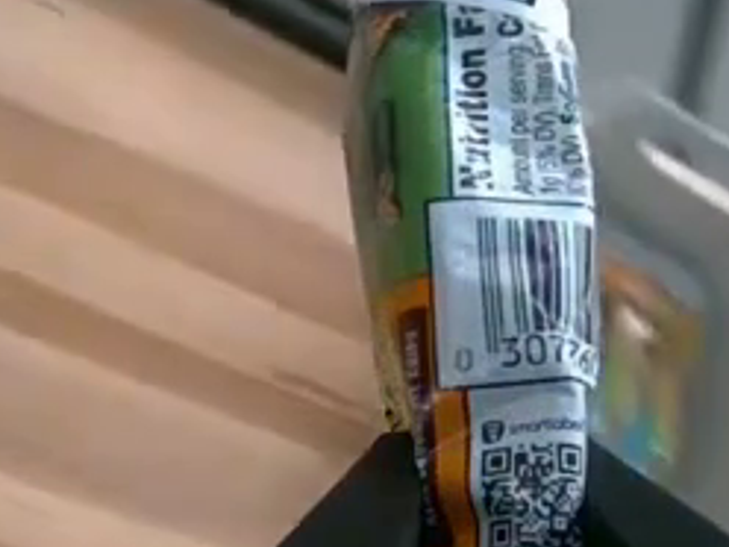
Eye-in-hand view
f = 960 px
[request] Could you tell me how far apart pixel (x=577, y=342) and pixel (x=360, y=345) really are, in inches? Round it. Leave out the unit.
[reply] 10
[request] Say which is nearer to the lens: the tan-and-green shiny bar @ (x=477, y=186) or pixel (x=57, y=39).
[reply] tan-and-green shiny bar @ (x=477, y=186)
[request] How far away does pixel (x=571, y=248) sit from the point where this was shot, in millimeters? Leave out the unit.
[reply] 92
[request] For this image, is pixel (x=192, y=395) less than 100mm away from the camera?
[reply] nope
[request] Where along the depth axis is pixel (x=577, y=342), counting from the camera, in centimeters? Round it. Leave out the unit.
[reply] 9
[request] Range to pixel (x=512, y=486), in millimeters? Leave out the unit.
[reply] 85
